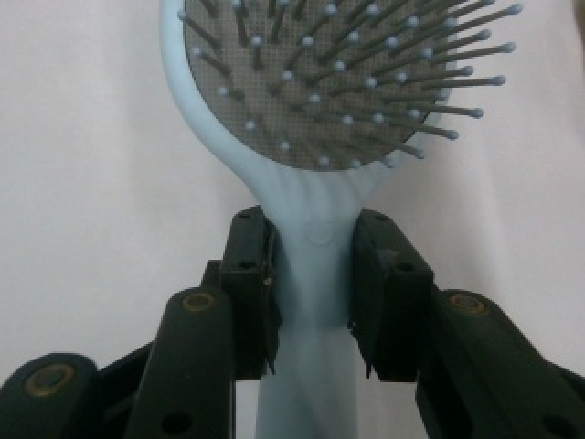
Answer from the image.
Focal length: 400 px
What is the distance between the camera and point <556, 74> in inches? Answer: 6.1
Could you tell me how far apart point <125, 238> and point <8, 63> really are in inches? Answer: 2.7
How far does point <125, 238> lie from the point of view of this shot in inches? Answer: 5.0
